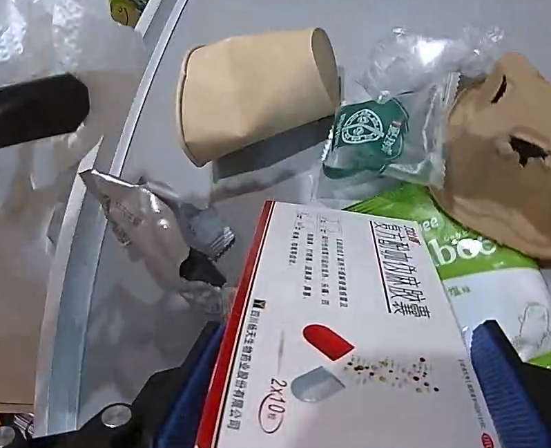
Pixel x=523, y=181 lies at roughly 16.4 cm from the camera.
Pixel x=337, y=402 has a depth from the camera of 9.6 cm.
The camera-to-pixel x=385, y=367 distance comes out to 10.6 cm.
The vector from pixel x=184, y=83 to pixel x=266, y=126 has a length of 6.1 cm.
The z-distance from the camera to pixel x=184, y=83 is 24.6 cm.
